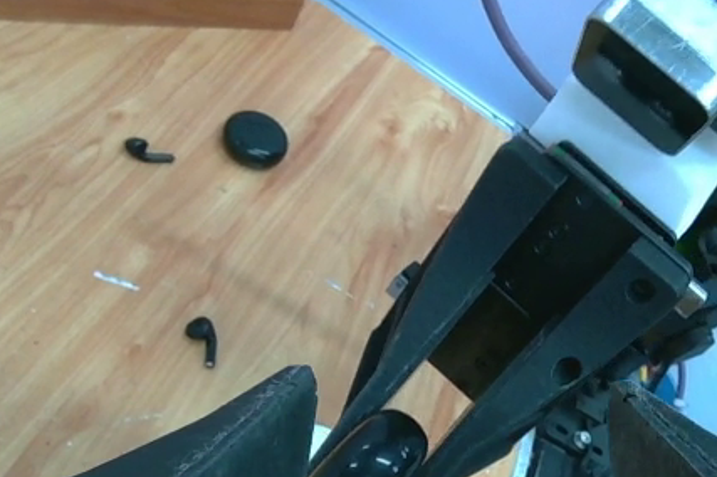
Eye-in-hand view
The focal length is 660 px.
Given the gripper's current pointing direction, how far ahead of the fingertips is the black earbud seen at (200, 330) in inches? 6.4
Which way should the end effector shift to line up with the black earbud seen at (200, 330), left or right? left
